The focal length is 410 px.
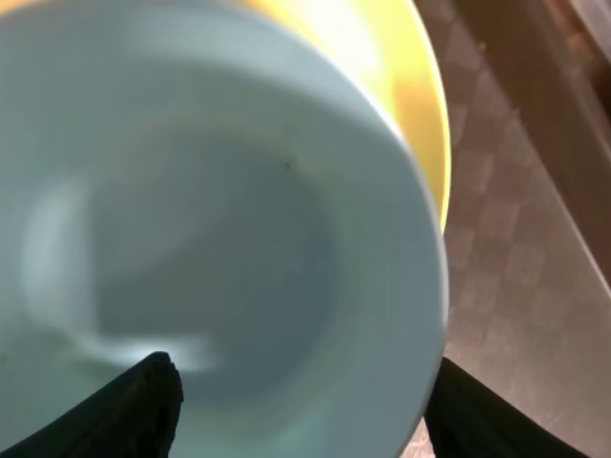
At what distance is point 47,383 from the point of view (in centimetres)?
11.5

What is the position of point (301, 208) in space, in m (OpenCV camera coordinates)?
(-0.001, -0.006, 0.116)

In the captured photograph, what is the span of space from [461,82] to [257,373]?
11.2 cm

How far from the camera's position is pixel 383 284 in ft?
0.315

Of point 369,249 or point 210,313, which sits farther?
point 210,313

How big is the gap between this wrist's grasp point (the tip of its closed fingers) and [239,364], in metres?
0.033

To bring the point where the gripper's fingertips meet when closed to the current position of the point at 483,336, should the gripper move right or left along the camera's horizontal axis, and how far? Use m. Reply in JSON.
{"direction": "right", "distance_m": 0.061}

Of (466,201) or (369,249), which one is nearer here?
(369,249)

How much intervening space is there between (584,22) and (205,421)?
6.83 inches

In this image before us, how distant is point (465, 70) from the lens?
134 millimetres

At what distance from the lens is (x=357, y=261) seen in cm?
10.6

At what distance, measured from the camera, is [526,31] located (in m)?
0.131

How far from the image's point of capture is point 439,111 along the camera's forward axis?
0.109m

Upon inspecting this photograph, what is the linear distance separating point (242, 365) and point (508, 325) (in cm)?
8.9

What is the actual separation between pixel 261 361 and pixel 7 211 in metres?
0.081

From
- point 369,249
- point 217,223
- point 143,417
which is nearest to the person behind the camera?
point 143,417

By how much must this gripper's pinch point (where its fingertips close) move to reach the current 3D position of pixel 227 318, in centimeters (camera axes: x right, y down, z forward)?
(-2.2, -0.7, 2.9)

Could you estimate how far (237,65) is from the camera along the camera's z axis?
0.096 m

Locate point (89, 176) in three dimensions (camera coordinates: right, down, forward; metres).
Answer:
(-0.061, -0.015, 0.117)

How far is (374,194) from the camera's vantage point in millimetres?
95

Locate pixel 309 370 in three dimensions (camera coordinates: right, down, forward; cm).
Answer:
(0.1, 3.8, 11.2)

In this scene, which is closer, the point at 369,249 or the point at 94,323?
the point at 369,249

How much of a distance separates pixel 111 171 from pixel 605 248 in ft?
0.515

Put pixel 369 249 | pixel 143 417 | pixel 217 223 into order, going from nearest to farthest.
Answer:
pixel 143 417 → pixel 369 249 → pixel 217 223

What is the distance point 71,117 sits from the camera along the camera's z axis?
0.105 meters

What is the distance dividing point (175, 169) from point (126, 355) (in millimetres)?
58

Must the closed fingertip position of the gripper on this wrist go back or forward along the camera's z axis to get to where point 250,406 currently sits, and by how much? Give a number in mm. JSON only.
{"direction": "forward", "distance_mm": 23}
